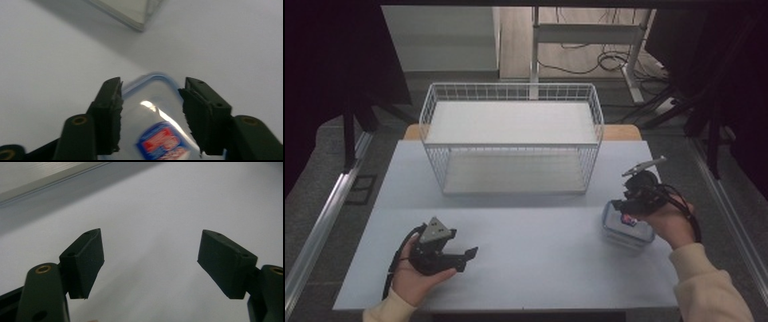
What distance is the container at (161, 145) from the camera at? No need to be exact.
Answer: 20 centimetres.
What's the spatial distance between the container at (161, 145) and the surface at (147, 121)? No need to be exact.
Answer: 3 centimetres.
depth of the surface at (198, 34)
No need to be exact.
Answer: 24 centimetres.
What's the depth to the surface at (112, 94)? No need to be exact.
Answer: 8 centimetres.
